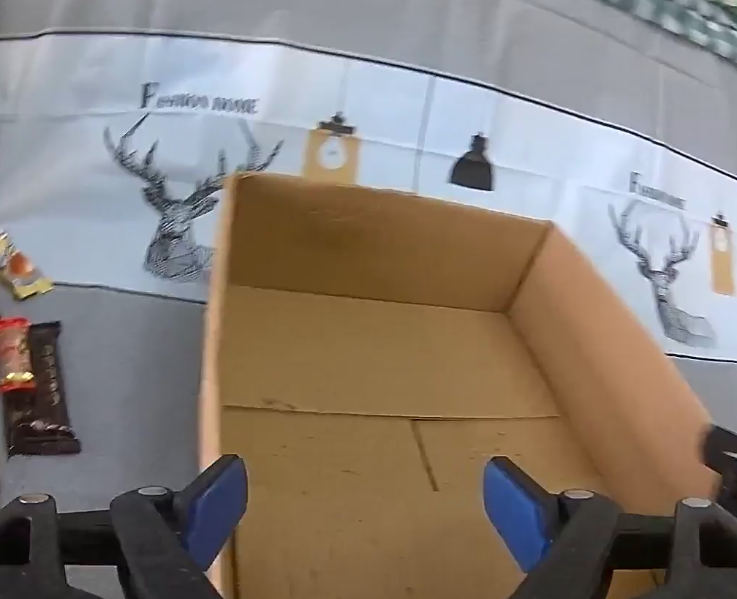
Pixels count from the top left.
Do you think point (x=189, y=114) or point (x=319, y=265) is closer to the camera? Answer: Point (x=319, y=265)
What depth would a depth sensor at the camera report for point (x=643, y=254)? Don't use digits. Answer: Sixty-nine centimetres
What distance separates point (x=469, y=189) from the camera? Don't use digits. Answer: Sixty-three centimetres
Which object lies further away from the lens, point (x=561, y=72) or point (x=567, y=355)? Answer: Point (x=561, y=72)
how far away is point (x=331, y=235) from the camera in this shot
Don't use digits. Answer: Forty-three centimetres
